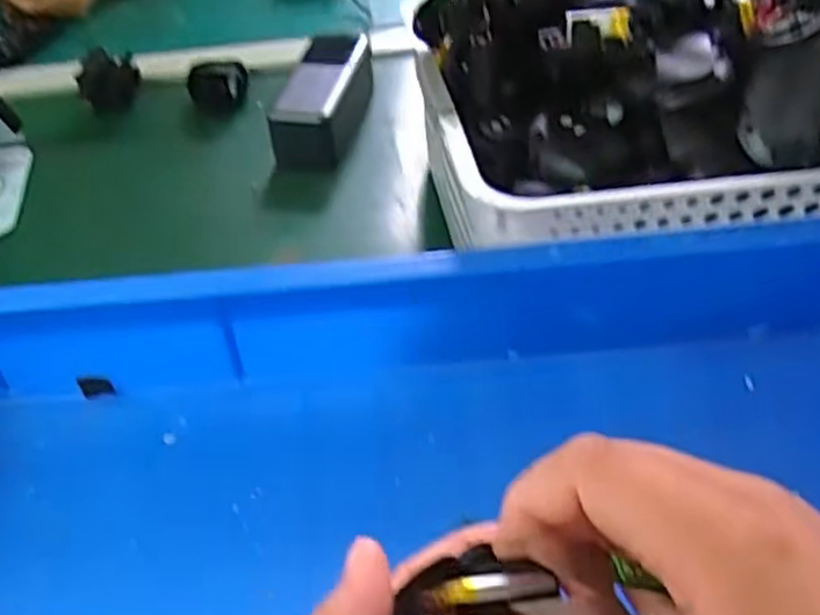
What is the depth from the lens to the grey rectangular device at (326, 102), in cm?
66.9
